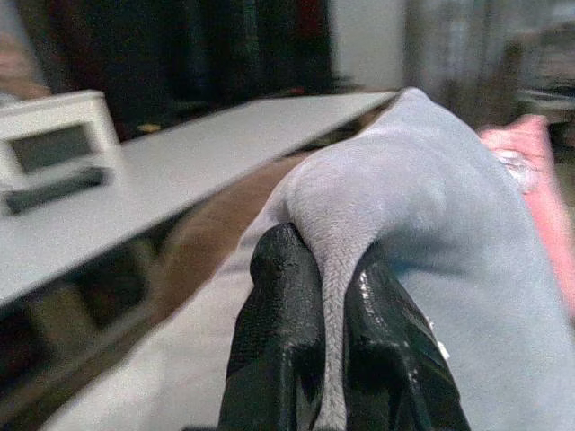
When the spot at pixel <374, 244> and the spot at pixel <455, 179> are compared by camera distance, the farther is the spot at pixel <455, 179>.
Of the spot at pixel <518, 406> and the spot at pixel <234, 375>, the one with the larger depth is the spot at pixel <518, 406>.
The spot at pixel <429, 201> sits 3.8 in from the camera.
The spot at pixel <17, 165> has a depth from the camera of 38.1 in.
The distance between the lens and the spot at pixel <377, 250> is 2.9 in.
